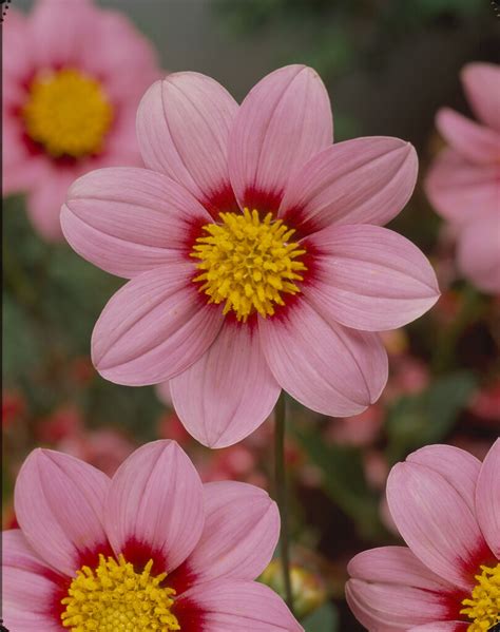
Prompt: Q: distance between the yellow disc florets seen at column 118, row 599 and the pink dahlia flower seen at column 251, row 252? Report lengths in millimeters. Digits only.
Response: 73

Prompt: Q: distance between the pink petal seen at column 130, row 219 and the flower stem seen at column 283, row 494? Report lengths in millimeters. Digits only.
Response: 63

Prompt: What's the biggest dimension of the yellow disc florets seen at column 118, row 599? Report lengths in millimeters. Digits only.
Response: 21

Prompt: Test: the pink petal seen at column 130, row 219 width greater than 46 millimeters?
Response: no

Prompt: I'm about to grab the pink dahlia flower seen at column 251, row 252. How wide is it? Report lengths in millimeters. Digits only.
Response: 67

